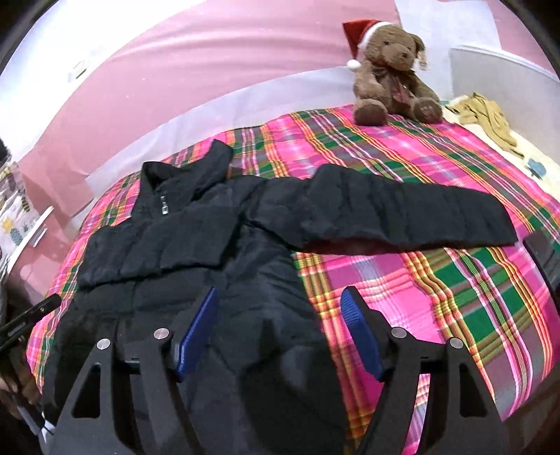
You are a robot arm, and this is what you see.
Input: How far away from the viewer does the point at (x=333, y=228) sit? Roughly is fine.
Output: 24 cm
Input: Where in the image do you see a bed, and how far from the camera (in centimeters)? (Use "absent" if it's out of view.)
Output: (x=455, y=280), 18 cm
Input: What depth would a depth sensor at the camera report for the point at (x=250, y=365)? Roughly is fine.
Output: 16 cm
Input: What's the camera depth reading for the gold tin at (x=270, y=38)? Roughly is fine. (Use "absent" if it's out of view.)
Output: absent
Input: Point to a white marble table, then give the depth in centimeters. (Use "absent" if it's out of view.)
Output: absent
